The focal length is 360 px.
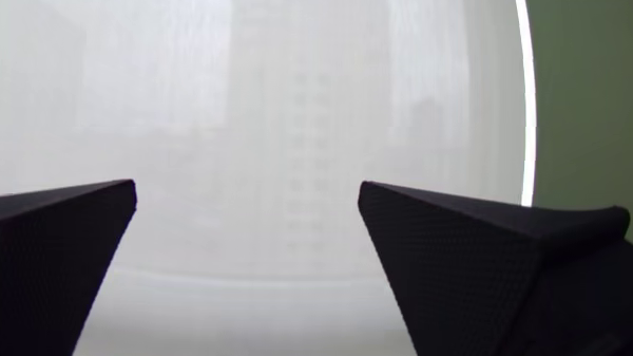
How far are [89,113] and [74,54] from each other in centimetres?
10.9

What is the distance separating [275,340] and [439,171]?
403 millimetres

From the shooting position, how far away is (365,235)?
0.60 meters

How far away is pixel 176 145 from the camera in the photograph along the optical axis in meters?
0.53

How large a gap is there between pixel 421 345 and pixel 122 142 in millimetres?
550

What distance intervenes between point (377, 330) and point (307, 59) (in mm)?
494

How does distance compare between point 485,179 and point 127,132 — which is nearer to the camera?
point 127,132

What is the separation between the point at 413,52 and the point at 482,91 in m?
0.16

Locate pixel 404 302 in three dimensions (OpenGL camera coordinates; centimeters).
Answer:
(2.4, -3.4, -9.3)

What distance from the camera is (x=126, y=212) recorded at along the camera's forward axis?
0.09 meters

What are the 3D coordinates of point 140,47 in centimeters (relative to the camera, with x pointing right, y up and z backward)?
(-28.0, 20.4, -50.3)

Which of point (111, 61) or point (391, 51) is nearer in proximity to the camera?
point (111, 61)

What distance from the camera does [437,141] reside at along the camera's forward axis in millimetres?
612

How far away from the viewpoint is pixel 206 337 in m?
0.57

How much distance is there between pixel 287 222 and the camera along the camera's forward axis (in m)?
0.58

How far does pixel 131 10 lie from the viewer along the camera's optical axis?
0.49 metres

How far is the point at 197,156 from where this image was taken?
53.9cm

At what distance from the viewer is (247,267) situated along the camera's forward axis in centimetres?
57.1

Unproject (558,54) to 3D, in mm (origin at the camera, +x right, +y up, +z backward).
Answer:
(490, 202, -569)

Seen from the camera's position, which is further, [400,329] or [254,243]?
[400,329]

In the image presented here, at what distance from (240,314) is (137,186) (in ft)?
0.89
